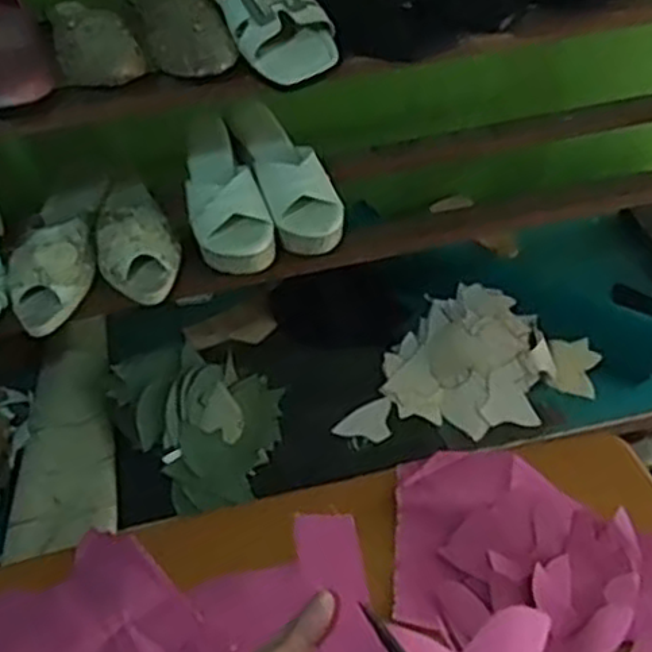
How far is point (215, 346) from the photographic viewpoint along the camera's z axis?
1.192m

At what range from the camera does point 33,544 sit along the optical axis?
3.038 ft

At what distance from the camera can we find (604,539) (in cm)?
84.6

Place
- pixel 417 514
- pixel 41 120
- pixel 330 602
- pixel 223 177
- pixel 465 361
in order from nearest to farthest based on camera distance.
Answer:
pixel 330 602
pixel 41 120
pixel 417 514
pixel 223 177
pixel 465 361

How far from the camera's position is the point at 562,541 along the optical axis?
2.771 feet

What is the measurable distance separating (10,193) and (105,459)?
1.428ft

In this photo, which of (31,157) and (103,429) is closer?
(103,429)

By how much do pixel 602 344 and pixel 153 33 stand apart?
2.224ft

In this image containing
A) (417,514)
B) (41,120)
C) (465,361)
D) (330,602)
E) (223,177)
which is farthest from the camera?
(465,361)

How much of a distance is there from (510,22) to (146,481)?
25.22 inches

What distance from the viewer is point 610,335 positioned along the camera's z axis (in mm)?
1118

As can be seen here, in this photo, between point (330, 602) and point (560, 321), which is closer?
point (330, 602)

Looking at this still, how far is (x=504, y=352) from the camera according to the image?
108.5cm

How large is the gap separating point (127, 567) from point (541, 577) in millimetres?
392

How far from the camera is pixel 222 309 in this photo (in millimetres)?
1222

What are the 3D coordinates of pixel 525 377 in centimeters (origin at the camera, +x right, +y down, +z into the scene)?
(24.7, 6.3, 108.3)

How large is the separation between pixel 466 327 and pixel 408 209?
310mm

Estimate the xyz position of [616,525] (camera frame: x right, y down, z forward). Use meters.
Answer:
(0.282, 0.194, 0.857)

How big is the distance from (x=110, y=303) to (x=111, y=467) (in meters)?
0.204

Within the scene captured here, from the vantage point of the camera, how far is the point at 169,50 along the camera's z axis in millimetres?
773

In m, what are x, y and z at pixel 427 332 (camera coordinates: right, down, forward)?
(0.132, 0.009, 1.137)

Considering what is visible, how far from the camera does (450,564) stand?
843 mm

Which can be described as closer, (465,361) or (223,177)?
(223,177)
